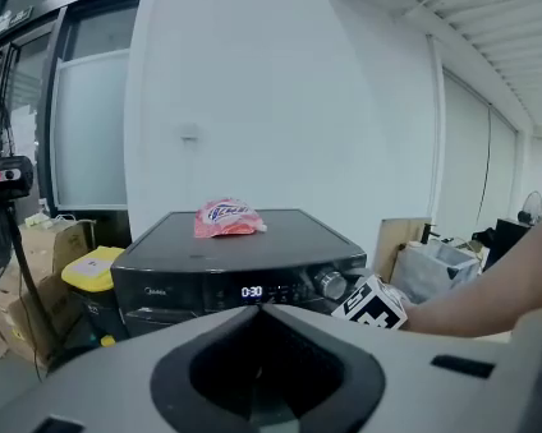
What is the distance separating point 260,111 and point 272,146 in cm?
20.6

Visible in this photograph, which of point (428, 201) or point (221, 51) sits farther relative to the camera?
point (428, 201)

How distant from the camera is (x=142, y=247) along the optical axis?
42.8cm

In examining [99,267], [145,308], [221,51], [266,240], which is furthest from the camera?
[221,51]

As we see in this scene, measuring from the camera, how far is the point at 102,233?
1181mm

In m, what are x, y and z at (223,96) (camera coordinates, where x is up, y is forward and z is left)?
(0.650, 0.910, 0.251)

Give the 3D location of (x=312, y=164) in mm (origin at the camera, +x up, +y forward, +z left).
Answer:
(312, 1122, -251)

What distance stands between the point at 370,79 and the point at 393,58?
1.158ft

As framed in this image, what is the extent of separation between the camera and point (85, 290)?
62.4 cm

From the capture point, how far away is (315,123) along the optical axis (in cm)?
106.0

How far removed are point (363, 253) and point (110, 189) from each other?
159.8 centimetres

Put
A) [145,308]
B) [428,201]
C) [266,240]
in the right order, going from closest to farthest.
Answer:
[145,308] < [266,240] < [428,201]

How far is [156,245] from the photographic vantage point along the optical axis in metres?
0.441

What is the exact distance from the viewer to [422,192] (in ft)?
4.617

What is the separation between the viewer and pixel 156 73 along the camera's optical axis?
2.589 feet

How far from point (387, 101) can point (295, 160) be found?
2.754ft

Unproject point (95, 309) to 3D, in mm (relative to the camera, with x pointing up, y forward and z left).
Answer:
(-492, 704, 879)

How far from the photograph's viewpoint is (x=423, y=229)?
1390 millimetres

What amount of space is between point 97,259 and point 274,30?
5.398ft

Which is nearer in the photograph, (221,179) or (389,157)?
(221,179)

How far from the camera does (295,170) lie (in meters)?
1.109

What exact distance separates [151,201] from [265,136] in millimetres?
740

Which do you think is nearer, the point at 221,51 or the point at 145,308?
the point at 145,308
